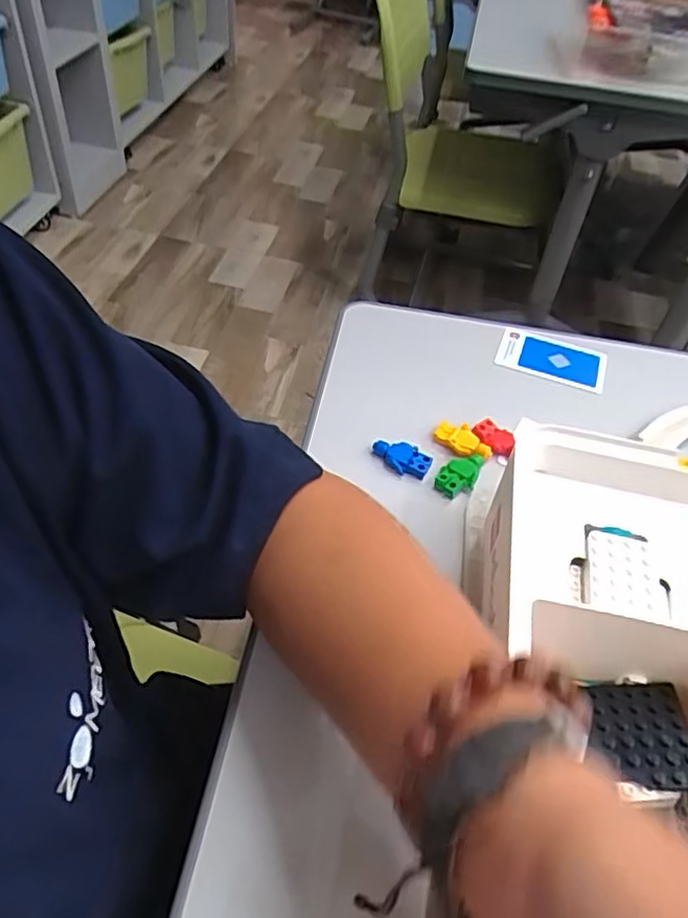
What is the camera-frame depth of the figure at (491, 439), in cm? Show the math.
Edge pixels: (473, 426), (512, 450)
Actual size across the line of sight ≈ 3.2 cm
Apparent size = √((512 − 473)² + (450 − 426)²) = 46 px
Focal length ≈ 650 px
Depth = focal length × actual size / apparent size = 650 × 3.2 / 46 = 45.2 cm
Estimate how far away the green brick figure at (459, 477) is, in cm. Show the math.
Edge pixels: (469, 456), (449, 499)
Actual size across the line of sight ≈ 3.1 cm
Apparent size = √((469 − 449)² + (499 − 456)²) = 47 px
Depth = focal length × actual size / apparent size = 650 × 3.1 / 47 = 42.9 cm
